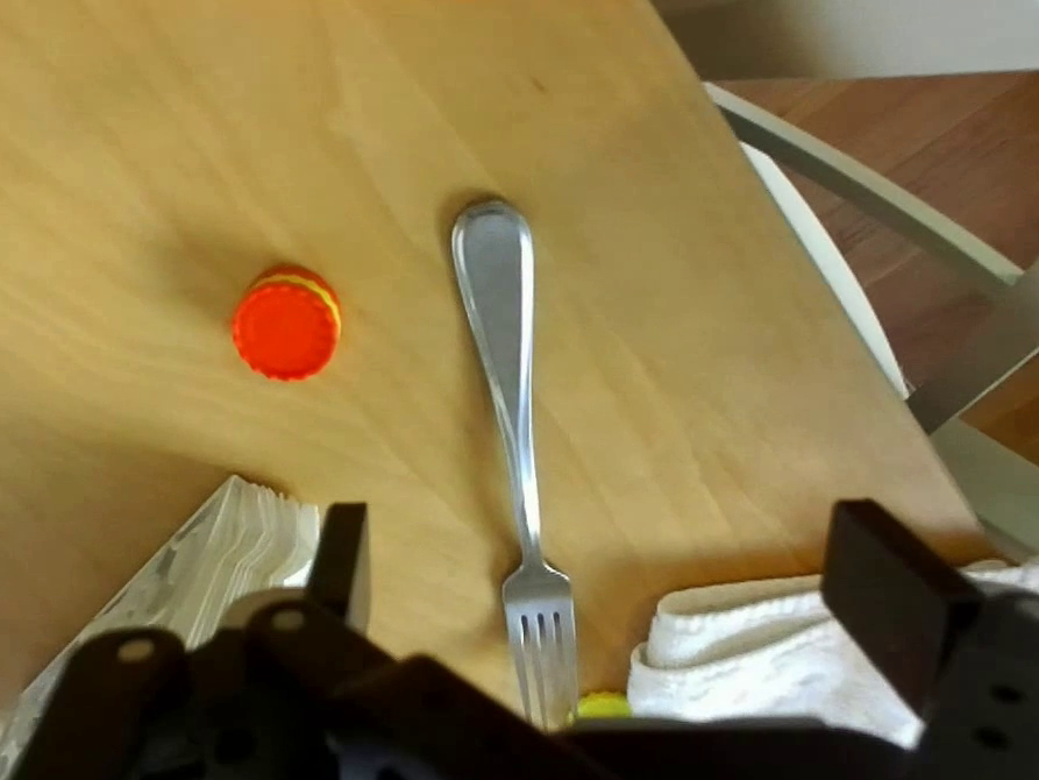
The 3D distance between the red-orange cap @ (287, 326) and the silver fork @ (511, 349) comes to 7.1cm.
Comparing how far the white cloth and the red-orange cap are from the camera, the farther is the white cloth.
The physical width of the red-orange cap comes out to 3.3cm.
